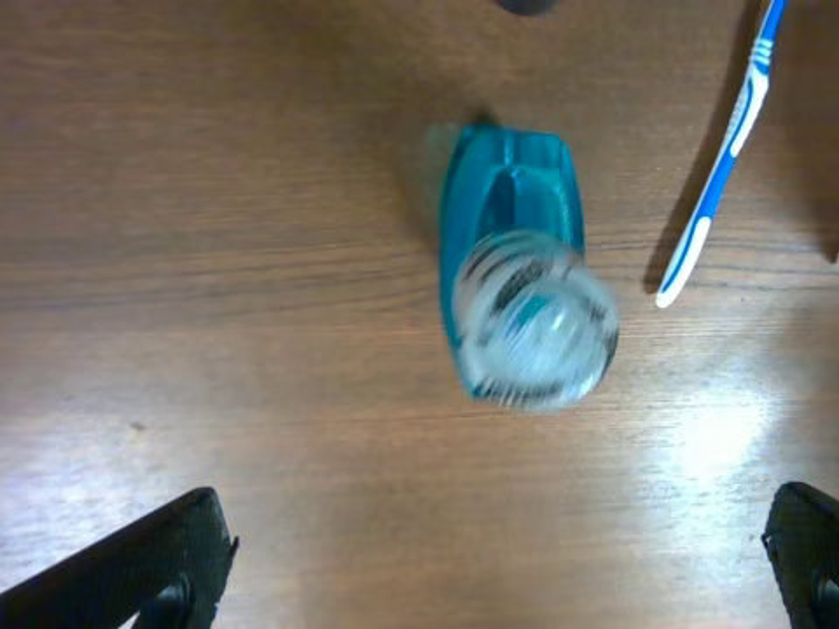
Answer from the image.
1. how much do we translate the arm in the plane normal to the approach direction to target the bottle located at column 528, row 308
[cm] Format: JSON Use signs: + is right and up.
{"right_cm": 1, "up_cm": 3}
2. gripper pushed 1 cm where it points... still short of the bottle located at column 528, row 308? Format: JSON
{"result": true}
